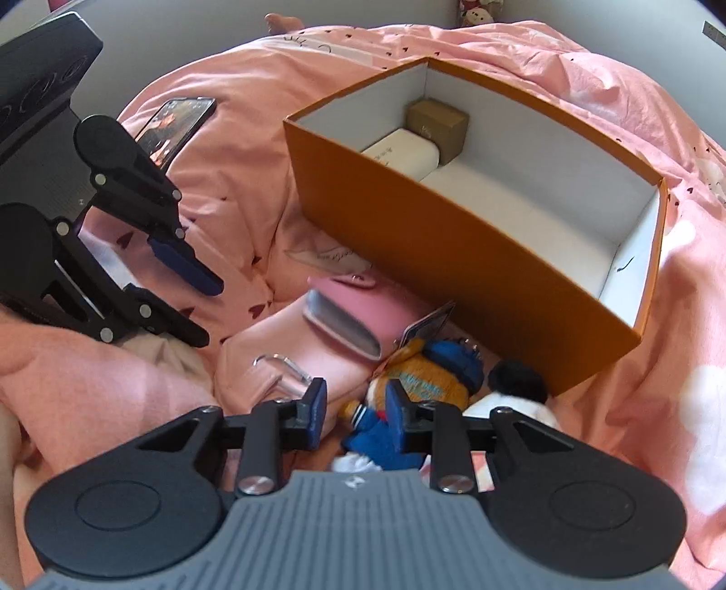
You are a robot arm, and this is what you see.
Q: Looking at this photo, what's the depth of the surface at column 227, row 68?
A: The range from the camera to the surface at column 227, row 68 is 0.299m.
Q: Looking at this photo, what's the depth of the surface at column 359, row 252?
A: The range from the camera to the surface at column 359, row 252 is 0.304m.
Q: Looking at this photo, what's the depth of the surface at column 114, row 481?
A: The range from the camera to the surface at column 114, row 481 is 0.046m.
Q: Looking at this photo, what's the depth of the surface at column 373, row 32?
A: The range from the camera to the surface at column 373, row 32 is 0.518m.
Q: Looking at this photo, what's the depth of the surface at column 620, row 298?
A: The range from the camera to the surface at column 620, row 298 is 0.220m.
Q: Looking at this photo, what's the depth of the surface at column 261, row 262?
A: The range from the camera to the surface at column 261, row 262 is 0.299m.
